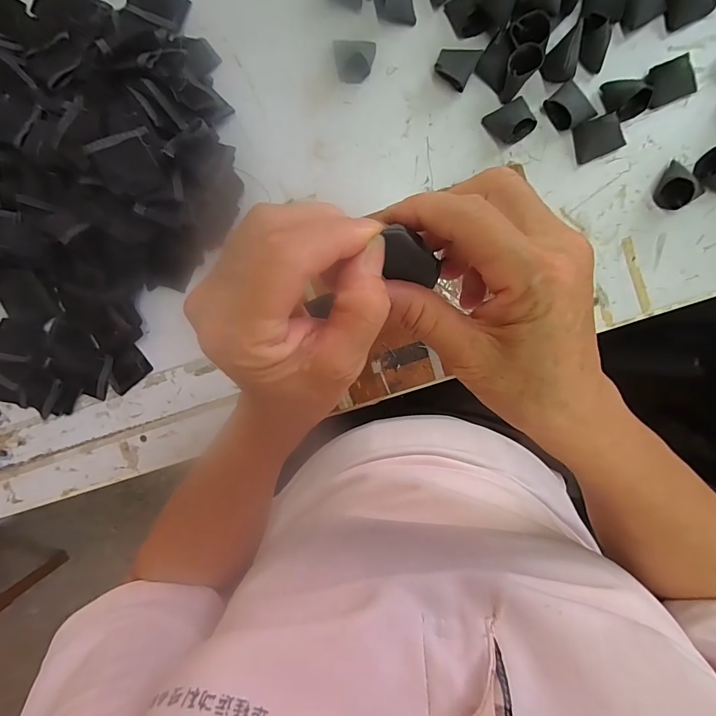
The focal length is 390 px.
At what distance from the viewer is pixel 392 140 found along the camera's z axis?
1.278ft

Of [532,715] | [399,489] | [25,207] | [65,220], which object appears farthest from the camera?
[25,207]

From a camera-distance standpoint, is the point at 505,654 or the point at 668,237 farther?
the point at 668,237

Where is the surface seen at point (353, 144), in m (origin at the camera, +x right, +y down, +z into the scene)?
(-0.004, -0.217, 0.393)

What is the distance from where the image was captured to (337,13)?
15.14 inches

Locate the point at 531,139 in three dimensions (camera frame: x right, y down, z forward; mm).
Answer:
(171, -215, 380)

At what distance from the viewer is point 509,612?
0.584 feet

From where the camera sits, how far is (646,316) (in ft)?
1.26

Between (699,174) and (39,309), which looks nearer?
(699,174)

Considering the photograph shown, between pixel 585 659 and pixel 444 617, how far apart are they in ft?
0.19

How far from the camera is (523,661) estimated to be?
6.47 inches

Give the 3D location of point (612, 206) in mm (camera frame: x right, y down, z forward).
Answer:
(250, -149, 379)

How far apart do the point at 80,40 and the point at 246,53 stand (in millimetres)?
162

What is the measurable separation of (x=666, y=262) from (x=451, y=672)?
16.18 inches

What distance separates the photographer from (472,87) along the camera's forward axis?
15.03 inches

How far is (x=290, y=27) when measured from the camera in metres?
0.39

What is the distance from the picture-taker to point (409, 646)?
0.17 metres

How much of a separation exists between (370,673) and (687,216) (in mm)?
465

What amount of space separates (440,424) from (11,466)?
477 millimetres

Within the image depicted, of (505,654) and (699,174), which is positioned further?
(699,174)

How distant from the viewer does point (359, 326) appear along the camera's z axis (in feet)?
0.47

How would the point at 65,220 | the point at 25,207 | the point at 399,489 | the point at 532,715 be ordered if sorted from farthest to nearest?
the point at 25,207
the point at 65,220
the point at 399,489
the point at 532,715

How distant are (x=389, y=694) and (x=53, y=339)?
0.46 m
